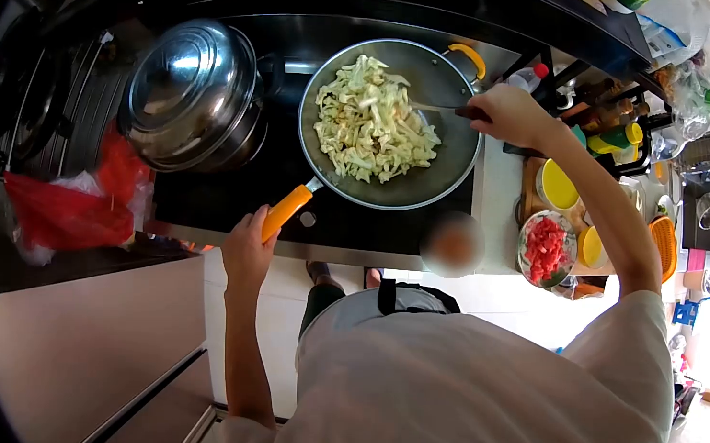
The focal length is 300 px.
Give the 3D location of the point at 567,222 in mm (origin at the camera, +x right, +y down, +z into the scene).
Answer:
(569, 8, 646)

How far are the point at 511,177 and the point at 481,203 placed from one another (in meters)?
0.12

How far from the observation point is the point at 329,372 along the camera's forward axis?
1.177 feet

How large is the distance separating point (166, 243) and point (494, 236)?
1396 mm

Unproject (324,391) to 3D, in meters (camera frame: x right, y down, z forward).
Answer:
(-0.045, 0.207, 0.317)

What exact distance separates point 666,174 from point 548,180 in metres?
0.81

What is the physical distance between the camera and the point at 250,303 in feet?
1.36

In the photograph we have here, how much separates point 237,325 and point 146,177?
0.57 metres

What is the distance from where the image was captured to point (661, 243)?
66.3 cm

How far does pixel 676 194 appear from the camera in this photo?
659mm

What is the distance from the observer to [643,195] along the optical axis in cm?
63.6

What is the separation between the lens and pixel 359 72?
1.754 ft

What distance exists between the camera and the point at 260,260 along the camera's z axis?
0.43 meters

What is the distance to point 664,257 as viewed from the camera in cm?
65.1

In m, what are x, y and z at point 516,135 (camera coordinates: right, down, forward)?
(0.189, -0.103, 0.299)

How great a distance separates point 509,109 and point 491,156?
0.45 meters

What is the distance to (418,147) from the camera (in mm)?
576
